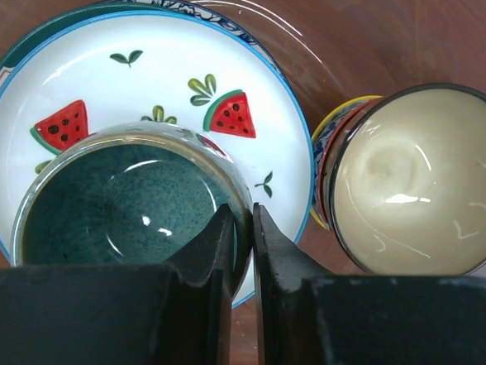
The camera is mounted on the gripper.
With respect to the fingers, the mug at <128, 194> is located on the left.
